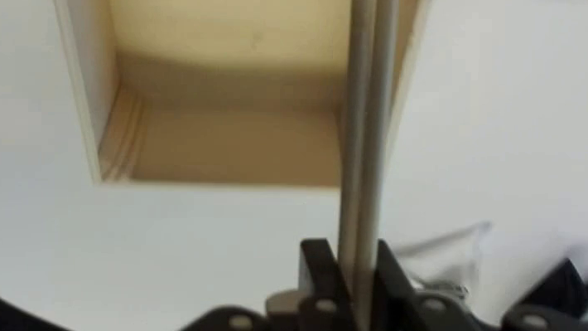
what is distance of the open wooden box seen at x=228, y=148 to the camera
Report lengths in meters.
0.285 meters
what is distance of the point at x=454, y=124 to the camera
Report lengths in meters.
0.331 meters
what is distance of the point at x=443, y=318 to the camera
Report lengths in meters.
0.125 meters
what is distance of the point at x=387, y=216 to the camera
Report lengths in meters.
0.379 meters
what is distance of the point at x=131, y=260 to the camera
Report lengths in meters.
0.395 meters
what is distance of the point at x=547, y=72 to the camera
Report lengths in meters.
0.310 meters
